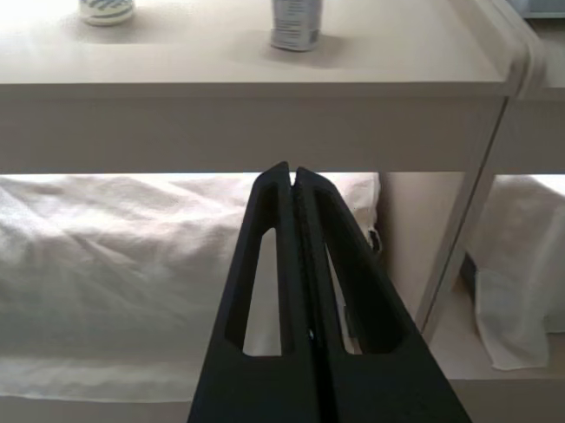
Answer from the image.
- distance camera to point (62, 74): 18 in
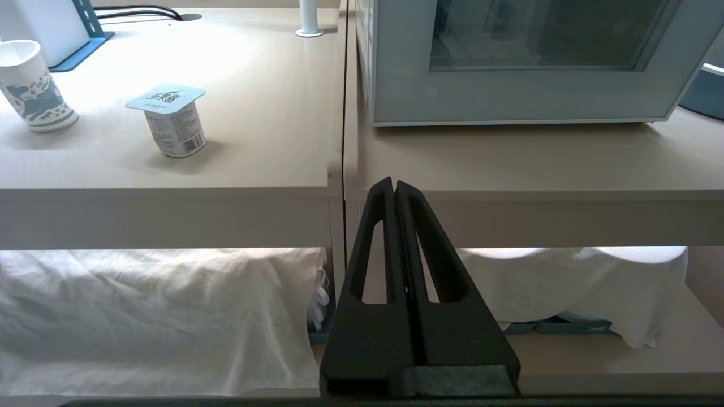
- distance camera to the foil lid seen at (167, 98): 15 in
